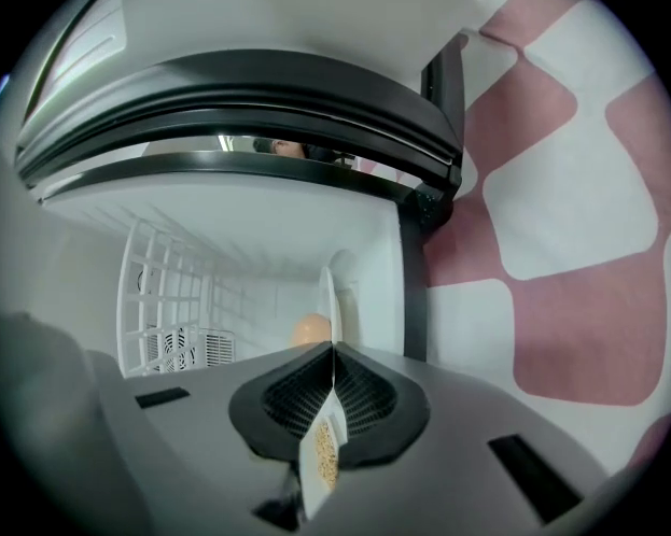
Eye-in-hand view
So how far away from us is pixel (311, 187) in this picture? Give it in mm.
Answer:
93 mm
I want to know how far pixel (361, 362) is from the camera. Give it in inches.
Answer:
3.2 in
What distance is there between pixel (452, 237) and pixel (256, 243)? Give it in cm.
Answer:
18.2 cm
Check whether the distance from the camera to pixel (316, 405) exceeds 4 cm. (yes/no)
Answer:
yes
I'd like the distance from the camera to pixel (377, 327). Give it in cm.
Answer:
11.3 cm
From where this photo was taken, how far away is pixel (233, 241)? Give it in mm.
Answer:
154 mm
